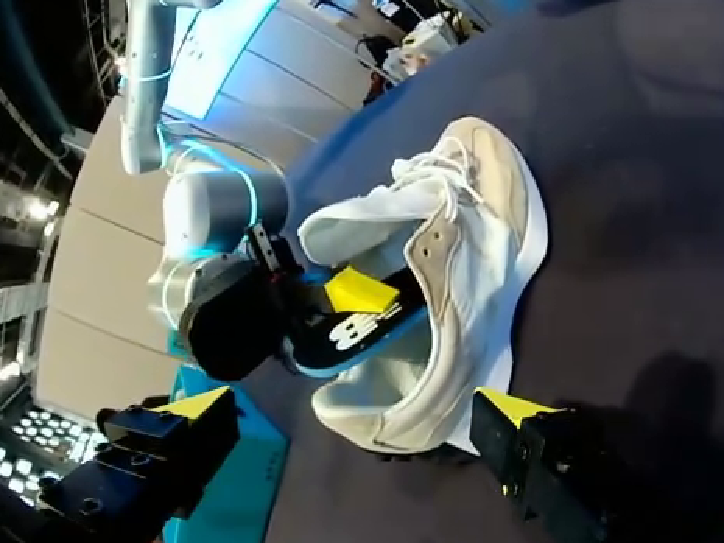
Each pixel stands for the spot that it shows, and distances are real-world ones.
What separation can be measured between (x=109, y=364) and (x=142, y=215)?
1152mm

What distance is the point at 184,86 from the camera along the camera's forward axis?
1522 millimetres

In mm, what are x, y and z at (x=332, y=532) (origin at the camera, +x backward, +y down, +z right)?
(-280, 291, -31)

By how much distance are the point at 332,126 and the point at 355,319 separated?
2576 mm

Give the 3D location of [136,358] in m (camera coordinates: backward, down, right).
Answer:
(-1.979, 0.657, -1.683)

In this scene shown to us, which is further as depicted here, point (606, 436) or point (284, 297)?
point (284, 297)

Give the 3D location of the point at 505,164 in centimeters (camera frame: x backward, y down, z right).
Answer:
(-22.0, -8.0, 10.7)

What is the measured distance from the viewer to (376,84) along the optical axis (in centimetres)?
253.9

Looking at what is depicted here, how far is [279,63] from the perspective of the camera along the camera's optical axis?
2140 millimetres

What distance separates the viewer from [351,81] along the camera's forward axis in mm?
2502

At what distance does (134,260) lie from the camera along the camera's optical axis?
1.868 m

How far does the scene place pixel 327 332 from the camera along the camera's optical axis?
20.2 centimetres

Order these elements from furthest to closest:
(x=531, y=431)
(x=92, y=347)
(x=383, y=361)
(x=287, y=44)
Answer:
1. (x=287, y=44)
2. (x=92, y=347)
3. (x=383, y=361)
4. (x=531, y=431)

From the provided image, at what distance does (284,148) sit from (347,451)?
225.9 centimetres

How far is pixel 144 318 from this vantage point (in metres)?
1.980

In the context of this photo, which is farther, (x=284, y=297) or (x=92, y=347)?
(x=92, y=347)

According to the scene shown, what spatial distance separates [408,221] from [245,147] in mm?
2218

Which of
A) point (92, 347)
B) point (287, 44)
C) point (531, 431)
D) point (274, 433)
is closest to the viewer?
point (531, 431)

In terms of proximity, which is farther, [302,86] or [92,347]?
[302,86]

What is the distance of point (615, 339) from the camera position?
0.517 ft

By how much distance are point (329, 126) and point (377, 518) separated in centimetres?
262.5

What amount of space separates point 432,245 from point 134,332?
2.492 metres

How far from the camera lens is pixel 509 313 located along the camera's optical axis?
0.211 meters
